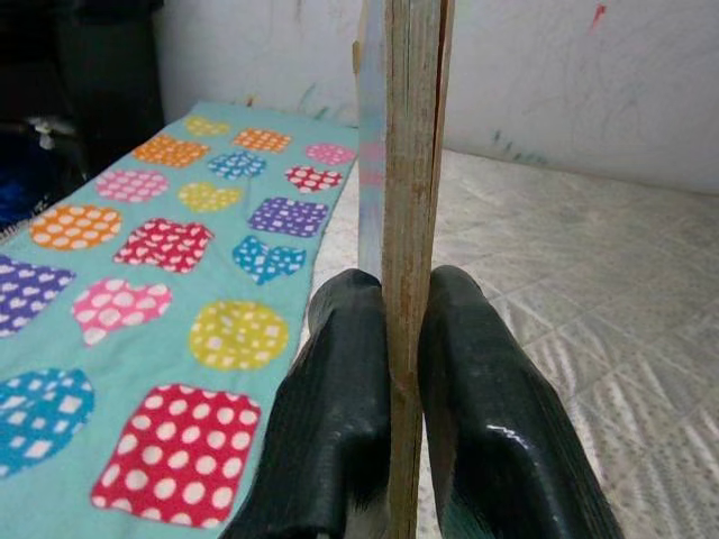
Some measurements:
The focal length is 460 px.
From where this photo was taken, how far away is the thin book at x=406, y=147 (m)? About 0.08 m.
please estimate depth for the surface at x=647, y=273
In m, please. About 0.90 m.
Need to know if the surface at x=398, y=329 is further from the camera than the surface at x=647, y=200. No.
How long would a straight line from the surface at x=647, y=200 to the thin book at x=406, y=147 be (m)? About 1.38 m.
